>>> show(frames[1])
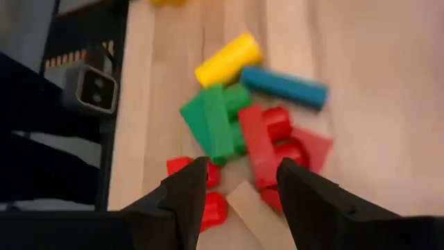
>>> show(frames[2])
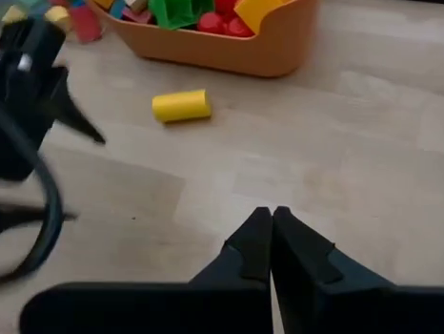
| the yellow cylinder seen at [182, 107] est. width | 1.3 inches |
